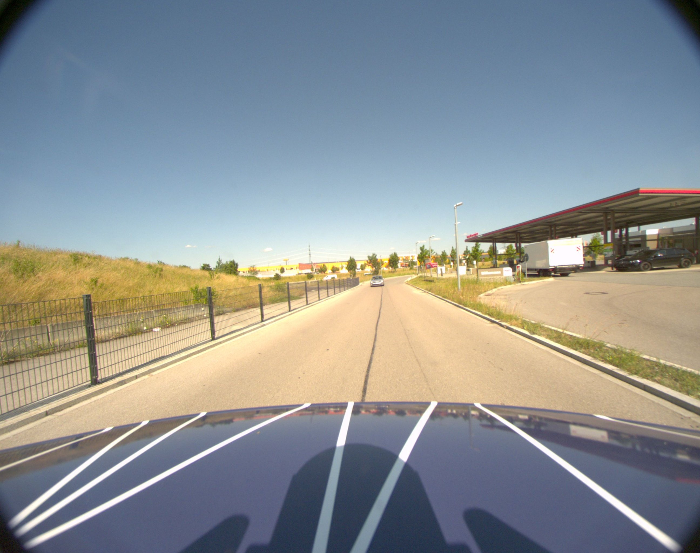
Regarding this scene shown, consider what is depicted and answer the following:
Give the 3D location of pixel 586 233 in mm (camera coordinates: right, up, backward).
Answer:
(34685, 6716, -36286)

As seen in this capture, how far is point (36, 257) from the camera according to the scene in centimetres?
1612

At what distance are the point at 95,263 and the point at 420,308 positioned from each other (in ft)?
71.7

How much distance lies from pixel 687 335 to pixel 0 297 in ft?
72.4

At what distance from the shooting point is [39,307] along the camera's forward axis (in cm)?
983

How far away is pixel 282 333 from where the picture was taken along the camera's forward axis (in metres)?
7.56

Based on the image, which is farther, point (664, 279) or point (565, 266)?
point (565, 266)

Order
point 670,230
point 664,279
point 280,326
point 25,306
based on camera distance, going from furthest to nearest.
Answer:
point 670,230 → point 664,279 → point 25,306 → point 280,326

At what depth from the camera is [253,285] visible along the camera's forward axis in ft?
89.9

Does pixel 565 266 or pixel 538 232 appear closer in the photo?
pixel 565 266

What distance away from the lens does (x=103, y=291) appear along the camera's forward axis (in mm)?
12998

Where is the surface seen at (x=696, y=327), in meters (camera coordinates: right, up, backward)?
(8.23, -1.15, -5.87)

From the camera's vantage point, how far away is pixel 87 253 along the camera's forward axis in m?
22.3

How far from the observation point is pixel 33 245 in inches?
807

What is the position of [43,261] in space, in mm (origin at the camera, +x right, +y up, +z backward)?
(-19597, 1138, -15663)

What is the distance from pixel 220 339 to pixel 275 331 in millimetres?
1584

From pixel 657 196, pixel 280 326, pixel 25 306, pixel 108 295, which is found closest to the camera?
pixel 280 326

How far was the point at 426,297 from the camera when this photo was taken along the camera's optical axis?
641 inches

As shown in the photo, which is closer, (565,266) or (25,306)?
(25,306)

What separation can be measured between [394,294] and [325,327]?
12.3m

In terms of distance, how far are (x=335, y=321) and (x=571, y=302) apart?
10.1 m

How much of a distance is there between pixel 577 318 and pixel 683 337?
2389 mm

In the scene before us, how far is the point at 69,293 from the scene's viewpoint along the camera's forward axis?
11.8m
